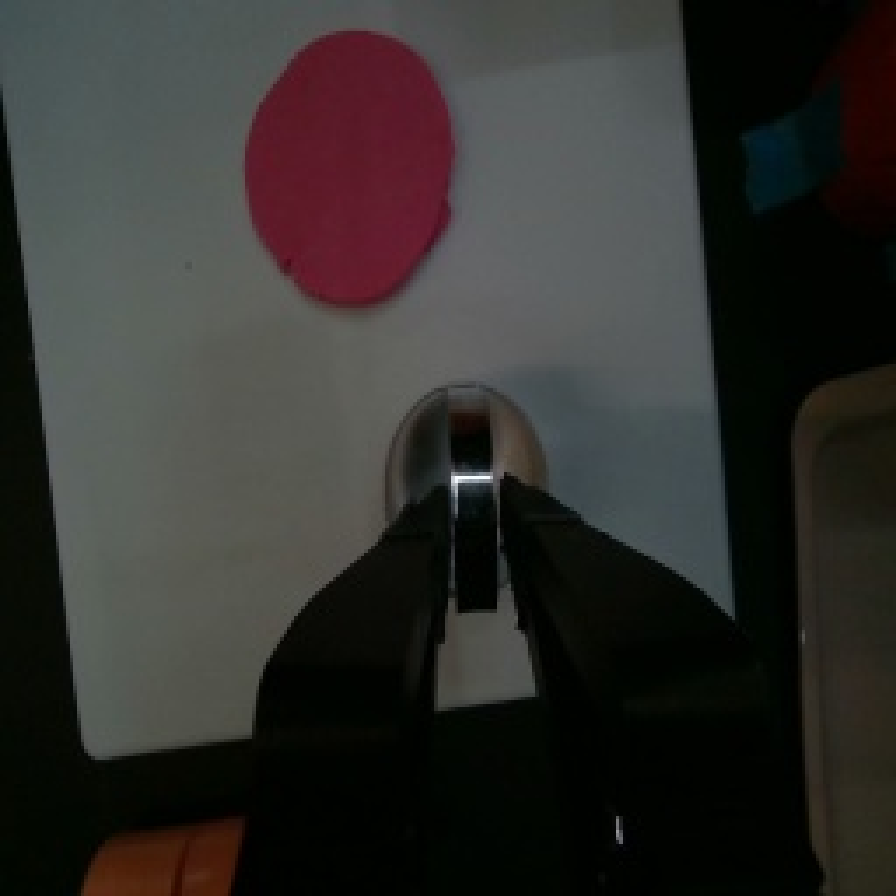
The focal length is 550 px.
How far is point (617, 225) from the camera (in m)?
0.208
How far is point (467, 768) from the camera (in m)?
0.226
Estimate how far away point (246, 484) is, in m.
0.218
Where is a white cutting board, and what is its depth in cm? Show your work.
Pixel: (145, 460)
Edges: (40, 381), (704, 299)
Apparent span = √((704 - 40)² + (381 - 299)²) = 669 px
Physical span ≈ 26.6 cm
Depth = focal length · physical span / apparent span = 550 · 26.6 / 669 = 21.9 cm
